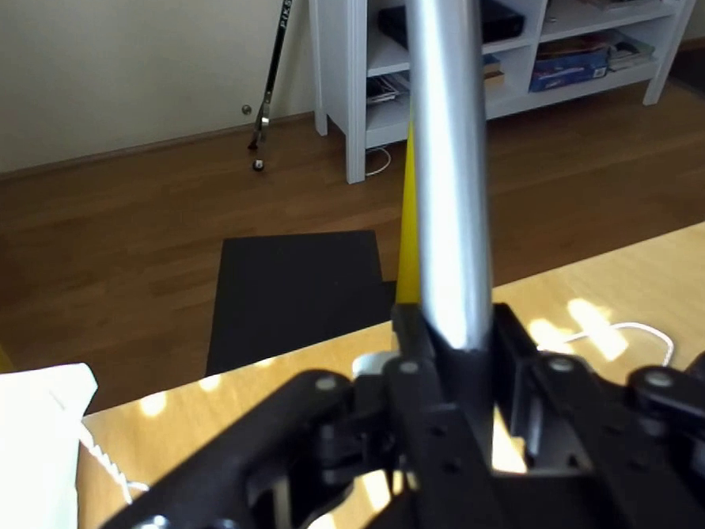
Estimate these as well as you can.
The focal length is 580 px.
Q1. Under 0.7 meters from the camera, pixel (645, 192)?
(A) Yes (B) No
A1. B

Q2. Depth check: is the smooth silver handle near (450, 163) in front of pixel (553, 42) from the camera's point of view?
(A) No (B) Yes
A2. B

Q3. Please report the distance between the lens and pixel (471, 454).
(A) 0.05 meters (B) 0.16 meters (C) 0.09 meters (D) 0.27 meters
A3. C

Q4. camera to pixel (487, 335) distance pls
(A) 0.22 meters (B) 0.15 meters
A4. B

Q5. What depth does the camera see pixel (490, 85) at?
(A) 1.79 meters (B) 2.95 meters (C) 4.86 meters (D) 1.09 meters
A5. A

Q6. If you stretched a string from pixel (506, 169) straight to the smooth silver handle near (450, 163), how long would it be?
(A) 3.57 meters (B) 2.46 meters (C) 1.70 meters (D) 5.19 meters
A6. C

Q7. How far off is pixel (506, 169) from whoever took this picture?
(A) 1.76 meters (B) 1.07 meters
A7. A

